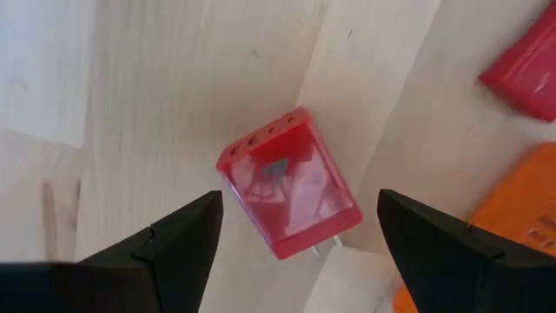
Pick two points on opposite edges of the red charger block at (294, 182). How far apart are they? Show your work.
True size ≈ 4.0 cm
Endpoints: (244, 210), (333, 162)
Apparent size = √((333 − 244)² + (210 − 162)²) = 101 px
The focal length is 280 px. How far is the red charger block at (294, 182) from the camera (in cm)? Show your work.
Distance from the camera = focal length × true size ÷ apparent size = 280 × 4.0 ÷ 101 = 11.1 cm
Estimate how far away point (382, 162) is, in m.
0.144
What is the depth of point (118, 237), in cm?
15.3
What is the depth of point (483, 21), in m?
0.124
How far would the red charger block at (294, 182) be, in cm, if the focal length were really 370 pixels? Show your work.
Distance from the camera = focal length × true size ÷ apparent size = 370 × 4.0 ÷ 101 = 14.7 cm
